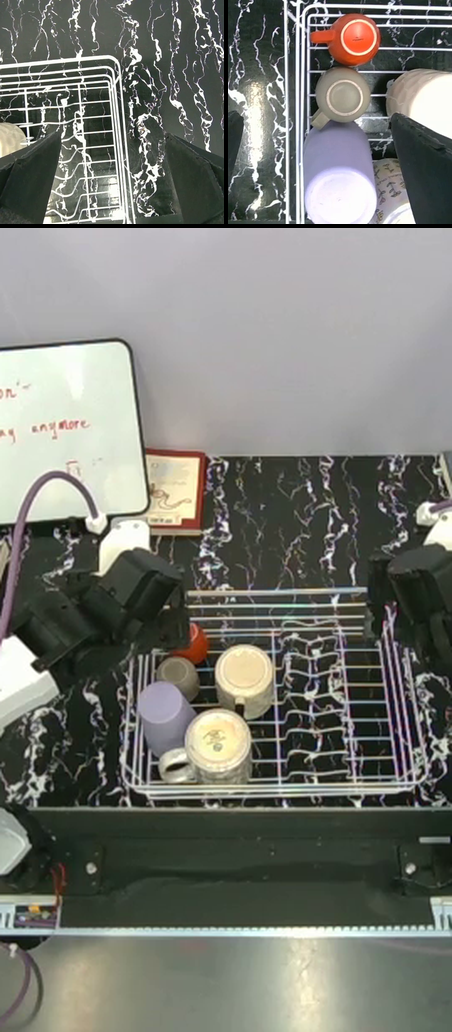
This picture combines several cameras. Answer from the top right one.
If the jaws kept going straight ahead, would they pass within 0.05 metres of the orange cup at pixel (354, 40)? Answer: Nope
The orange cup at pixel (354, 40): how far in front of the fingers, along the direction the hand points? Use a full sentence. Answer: The remaining forward travel before the fingers are even with the orange cup at pixel (354, 40) is 13.1 centimetres.
